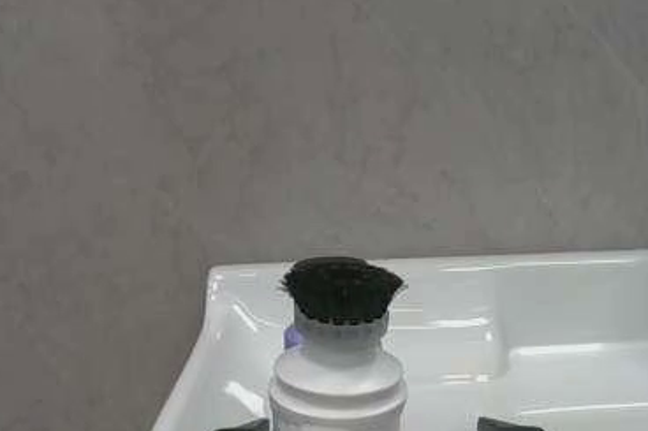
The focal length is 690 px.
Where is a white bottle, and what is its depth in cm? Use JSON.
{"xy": [335, 394], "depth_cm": 17.9}
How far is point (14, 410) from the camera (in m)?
0.559
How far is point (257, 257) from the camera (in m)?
0.528
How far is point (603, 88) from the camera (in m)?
0.502
